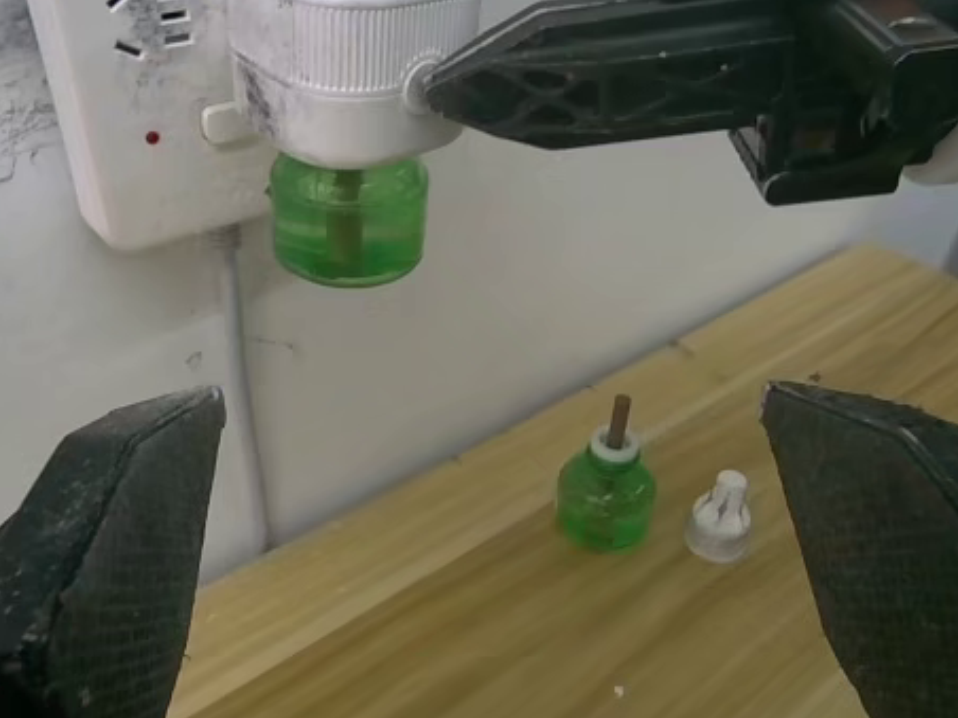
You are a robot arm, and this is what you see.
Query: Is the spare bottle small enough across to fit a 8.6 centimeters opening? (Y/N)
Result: Y.
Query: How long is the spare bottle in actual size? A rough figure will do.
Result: About 6 centimeters.
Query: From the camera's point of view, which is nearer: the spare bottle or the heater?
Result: The closer one is the heater.
